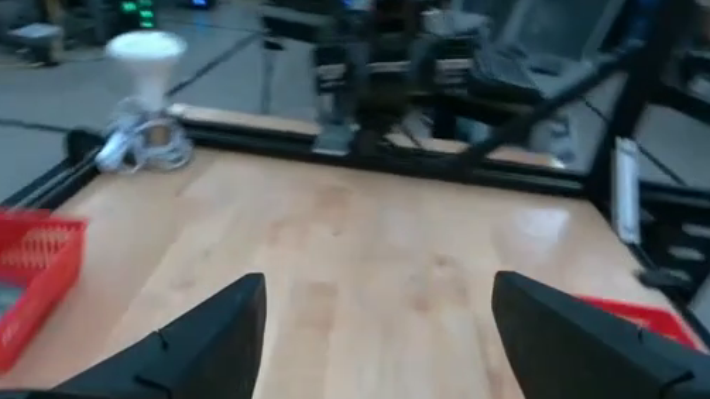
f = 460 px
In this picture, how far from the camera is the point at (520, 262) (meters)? 0.56 m
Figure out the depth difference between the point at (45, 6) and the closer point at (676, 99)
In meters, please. 2.87 m
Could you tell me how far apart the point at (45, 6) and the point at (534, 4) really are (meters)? 3.92 m
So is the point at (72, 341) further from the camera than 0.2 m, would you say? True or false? True
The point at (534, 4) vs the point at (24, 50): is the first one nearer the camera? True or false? True
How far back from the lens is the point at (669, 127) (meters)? 3.60 m
